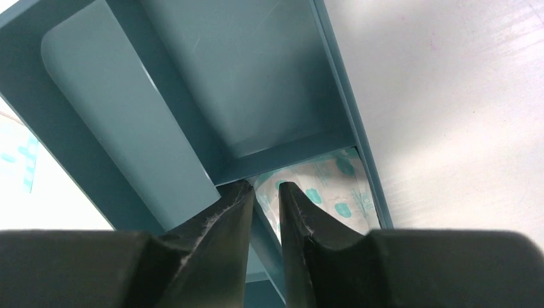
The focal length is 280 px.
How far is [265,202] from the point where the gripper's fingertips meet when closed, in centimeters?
2.7

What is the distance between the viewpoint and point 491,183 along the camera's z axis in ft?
0.480

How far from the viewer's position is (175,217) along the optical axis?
19.4cm

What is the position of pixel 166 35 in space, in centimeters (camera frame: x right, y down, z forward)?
(-5.0, -5.7, 13.4)

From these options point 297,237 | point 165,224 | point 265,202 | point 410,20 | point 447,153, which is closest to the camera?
point 297,237

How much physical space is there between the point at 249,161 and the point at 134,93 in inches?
2.91

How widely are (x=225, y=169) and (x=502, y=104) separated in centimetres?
13.9

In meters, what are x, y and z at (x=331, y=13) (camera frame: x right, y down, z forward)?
(0.027, -0.061, 0.120)

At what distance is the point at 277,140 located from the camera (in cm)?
15.2

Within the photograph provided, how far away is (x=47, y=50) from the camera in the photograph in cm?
14.7

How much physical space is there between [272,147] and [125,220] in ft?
0.355

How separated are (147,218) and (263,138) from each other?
0.343ft

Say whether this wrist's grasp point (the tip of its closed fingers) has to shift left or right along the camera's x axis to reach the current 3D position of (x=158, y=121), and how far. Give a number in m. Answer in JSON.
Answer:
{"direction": "left", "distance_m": 0.062}

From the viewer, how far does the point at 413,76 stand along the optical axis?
0.417 ft

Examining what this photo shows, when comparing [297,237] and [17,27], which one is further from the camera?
[17,27]

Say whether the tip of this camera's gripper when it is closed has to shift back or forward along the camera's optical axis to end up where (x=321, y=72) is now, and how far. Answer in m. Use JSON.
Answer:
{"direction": "back", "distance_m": 0.018}

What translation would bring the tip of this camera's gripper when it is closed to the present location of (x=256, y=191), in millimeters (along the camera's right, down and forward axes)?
(-5, 6, 21)

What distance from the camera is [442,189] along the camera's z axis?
0.152 metres

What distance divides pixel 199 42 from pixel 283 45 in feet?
0.135

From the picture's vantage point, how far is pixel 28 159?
0.620 feet

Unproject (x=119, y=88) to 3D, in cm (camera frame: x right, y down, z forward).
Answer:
(-8.3, -3.5, 15.2)

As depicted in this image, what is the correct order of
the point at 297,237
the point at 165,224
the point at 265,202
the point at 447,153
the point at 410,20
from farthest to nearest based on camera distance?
the point at 165,224, the point at 265,202, the point at 447,153, the point at 410,20, the point at 297,237

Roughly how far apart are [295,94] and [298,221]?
7.1 cm

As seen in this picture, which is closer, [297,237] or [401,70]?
[297,237]

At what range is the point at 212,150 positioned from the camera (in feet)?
0.496

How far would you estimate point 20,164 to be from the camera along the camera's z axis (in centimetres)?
19.3
